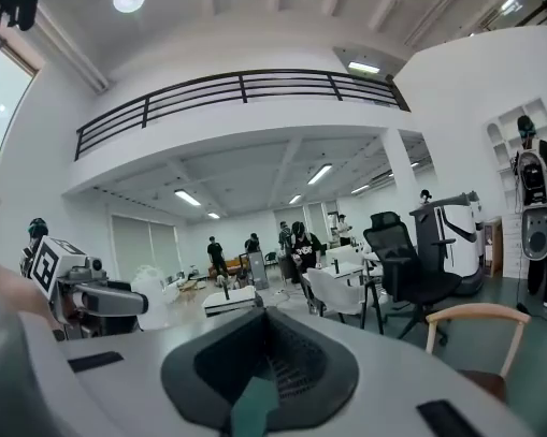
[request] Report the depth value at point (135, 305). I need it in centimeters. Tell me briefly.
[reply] The depth of point (135, 305) is 12.9 centimeters.
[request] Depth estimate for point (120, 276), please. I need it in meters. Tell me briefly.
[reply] Point (120, 276) appears at a camera distance of 2.536 meters.
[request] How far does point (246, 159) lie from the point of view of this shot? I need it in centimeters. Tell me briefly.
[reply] From the lens, point (246, 159) is about 295.9 centimeters away.
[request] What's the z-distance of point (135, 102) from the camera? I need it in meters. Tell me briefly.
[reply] The distance between the lens and point (135, 102) is 1.851 meters.
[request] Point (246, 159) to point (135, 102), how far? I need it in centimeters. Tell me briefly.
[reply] distance from point (246, 159) to point (135, 102) is roughly 220.0 centimeters
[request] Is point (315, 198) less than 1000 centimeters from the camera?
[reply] yes
